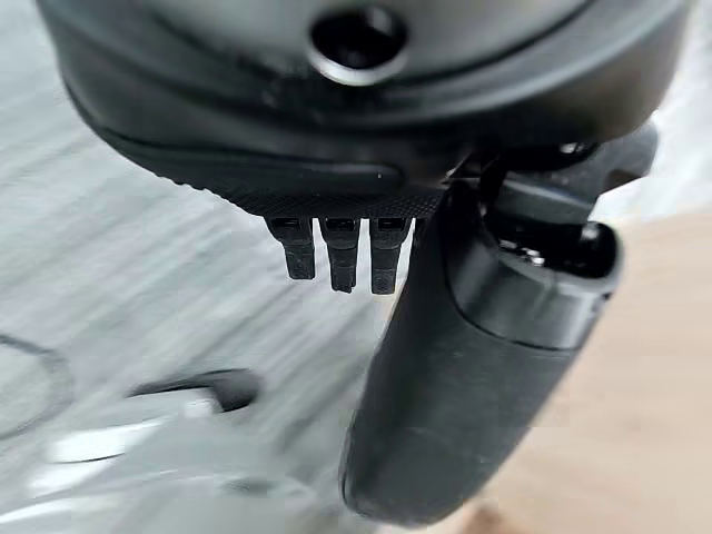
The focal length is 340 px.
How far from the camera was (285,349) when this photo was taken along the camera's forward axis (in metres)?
0.618

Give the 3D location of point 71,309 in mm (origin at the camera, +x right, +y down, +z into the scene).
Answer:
(-458, 47, 511)

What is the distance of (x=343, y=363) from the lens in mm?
651

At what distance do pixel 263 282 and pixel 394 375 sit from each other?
0.593m

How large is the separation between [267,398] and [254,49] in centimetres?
62.6

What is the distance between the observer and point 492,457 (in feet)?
0.217

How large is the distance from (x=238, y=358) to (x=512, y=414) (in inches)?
23.66

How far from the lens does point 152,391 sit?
542 millimetres

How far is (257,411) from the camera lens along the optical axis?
0.585 m

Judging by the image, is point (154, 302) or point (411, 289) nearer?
point (411, 289)

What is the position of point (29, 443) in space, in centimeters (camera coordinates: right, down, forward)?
(-48.7, 23.3, 46.8)

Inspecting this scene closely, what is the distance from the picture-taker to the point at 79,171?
53.0cm

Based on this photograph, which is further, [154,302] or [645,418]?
[154,302]

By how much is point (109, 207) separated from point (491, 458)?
671 mm

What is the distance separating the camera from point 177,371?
558 mm

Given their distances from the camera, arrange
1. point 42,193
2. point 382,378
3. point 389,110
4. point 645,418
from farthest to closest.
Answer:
point 42,193
point 645,418
point 382,378
point 389,110

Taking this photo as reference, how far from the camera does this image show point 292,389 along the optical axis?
0.611m

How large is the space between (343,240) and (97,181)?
1.960 ft

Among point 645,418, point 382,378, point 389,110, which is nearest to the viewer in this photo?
point 389,110

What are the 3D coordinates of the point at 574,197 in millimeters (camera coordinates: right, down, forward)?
(31, -13, 52)

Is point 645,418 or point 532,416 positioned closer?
point 532,416

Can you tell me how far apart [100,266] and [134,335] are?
120mm

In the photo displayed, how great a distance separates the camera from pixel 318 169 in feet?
0.180
